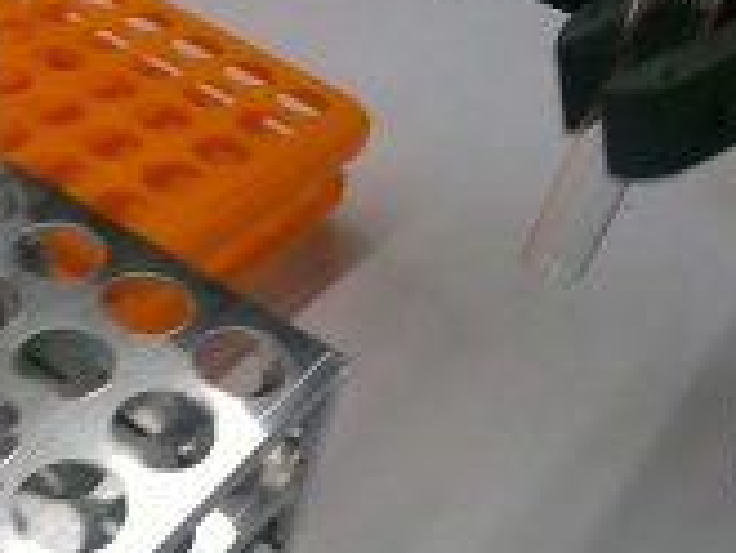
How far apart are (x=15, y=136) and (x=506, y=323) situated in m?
0.17

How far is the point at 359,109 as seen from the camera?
12.60 inches

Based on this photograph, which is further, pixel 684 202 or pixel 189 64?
pixel 684 202

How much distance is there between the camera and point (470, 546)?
0.26m

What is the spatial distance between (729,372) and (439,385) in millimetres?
105

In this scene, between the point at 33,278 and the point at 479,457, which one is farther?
the point at 479,457

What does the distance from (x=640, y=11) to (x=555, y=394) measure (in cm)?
14.7

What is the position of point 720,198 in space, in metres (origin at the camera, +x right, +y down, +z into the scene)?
(0.147, -0.032, 0.425)

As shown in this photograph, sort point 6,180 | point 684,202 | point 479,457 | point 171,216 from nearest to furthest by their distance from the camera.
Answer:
1. point 6,180
2. point 171,216
3. point 479,457
4. point 684,202

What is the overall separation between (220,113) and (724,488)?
0.618 feet

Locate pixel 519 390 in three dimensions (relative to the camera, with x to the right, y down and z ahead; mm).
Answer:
(47, 36, 308)

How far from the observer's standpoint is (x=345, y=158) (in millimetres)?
312

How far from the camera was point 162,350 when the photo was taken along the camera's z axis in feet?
0.60

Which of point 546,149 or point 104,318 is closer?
point 104,318

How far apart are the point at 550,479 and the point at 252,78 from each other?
166 mm

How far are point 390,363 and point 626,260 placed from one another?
0.393 ft

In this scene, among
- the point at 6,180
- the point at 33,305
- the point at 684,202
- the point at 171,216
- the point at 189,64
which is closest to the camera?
the point at 33,305

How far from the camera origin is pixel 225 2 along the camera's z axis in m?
0.47

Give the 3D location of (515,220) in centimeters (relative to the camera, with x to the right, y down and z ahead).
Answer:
(5.5, -2.1, 37.9)

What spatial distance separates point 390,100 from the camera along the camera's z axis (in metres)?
0.43

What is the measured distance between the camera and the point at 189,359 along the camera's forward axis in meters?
0.18

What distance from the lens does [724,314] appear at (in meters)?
0.36

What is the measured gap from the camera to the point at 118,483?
158 millimetres
